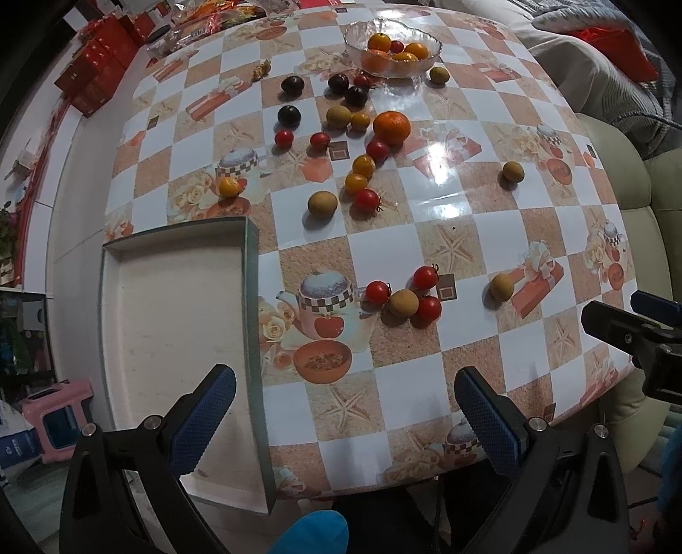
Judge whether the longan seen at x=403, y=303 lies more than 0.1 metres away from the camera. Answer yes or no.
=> Yes.
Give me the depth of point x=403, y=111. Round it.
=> 0.25 metres.
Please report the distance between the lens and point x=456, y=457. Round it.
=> 0.21 metres.
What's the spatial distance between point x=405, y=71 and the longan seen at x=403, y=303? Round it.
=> 0.28 metres.
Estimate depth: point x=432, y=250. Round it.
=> 0.24 metres.
